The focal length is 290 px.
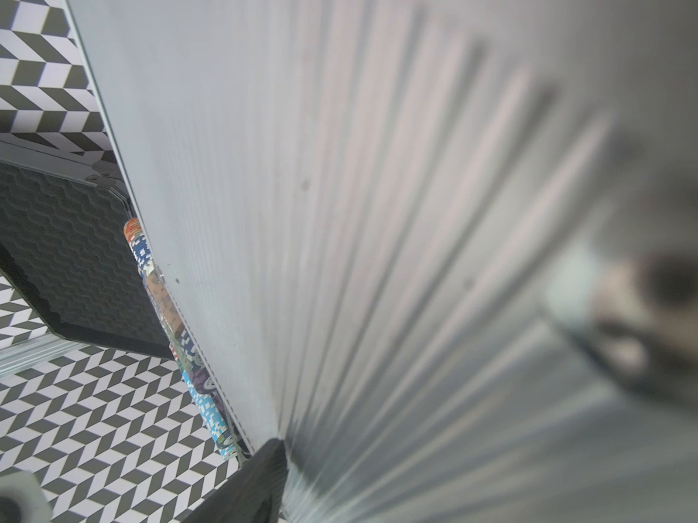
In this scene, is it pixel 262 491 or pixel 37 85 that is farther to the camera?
pixel 37 85

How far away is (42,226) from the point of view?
39.6 cm

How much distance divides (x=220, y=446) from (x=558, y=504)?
0.332 m

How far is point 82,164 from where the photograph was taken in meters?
0.351

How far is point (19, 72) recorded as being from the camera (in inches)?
13.53

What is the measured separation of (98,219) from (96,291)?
0.592 ft

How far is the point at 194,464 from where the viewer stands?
59.0cm

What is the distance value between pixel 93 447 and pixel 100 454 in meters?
0.019

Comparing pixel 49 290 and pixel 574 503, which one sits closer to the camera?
pixel 574 503

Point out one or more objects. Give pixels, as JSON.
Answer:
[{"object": "ribbed silver case", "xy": [349, 226]}]

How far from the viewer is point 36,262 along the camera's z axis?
450mm

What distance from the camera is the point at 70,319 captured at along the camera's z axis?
0.573 meters

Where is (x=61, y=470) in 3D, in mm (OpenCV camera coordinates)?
(-503, 342, 545)

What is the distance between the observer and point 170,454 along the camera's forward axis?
58.9cm

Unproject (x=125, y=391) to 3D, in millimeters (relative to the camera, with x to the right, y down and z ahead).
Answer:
(-452, 248, 625)

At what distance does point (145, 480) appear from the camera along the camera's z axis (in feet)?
1.837

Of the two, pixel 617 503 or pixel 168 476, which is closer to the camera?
pixel 617 503

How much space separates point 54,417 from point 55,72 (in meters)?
0.565
